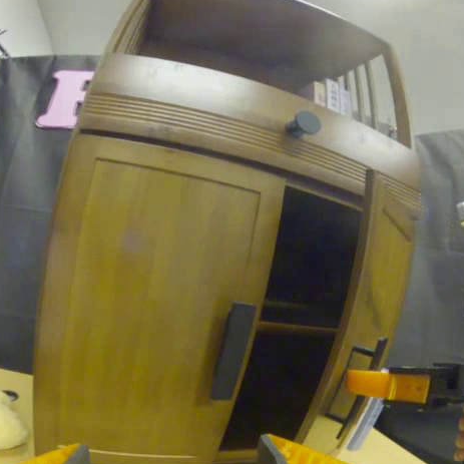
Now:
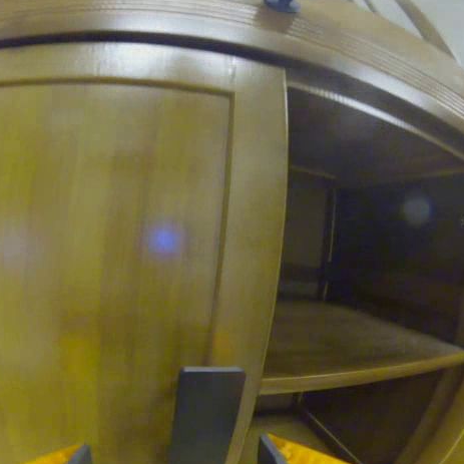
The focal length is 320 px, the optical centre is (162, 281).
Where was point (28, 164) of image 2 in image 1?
[185, 211]
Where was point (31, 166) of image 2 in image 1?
[186, 212]
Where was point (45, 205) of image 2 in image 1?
[190, 228]
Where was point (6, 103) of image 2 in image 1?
[177, 182]
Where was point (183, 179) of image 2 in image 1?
[239, 226]
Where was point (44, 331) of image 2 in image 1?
[179, 276]
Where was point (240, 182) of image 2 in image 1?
[259, 229]
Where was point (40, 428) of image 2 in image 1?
[161, 324]
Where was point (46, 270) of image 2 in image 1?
[186, 252]
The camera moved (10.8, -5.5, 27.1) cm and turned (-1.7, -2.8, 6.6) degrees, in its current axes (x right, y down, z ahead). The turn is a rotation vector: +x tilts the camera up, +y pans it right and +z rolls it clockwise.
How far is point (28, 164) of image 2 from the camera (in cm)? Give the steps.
Same point in image 1: (185, 211)
Lens distortion: too large to triangulate
Estimated depth: about 14.7 cm
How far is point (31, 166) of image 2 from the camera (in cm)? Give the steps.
Same point in image 1: (186, 212)
Lens distortion: too large to triangulate
Estimated depth: about 14.7 cm
